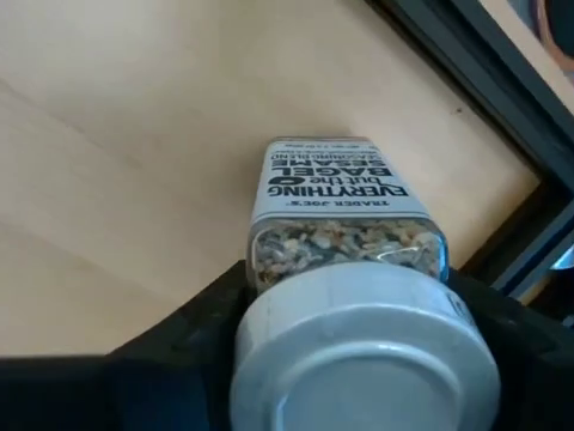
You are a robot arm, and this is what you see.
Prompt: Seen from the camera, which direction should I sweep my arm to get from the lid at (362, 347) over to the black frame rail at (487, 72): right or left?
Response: Right

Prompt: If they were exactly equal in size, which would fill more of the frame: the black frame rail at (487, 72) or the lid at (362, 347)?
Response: The lid

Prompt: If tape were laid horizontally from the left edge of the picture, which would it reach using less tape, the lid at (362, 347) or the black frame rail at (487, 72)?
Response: The lid

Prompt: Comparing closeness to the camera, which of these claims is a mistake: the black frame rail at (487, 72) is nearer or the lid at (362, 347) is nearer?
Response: The black frame rail is nearer

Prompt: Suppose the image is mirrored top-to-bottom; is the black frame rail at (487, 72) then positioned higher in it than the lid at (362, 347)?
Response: No

